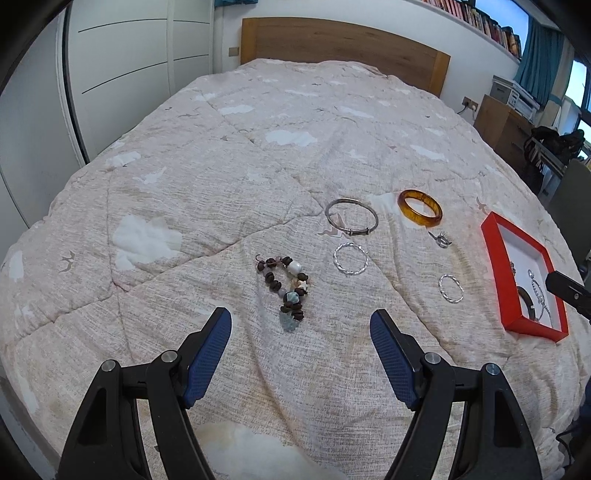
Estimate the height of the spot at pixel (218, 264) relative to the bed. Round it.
It's 0 cm up.
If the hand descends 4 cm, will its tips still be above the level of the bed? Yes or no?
yes
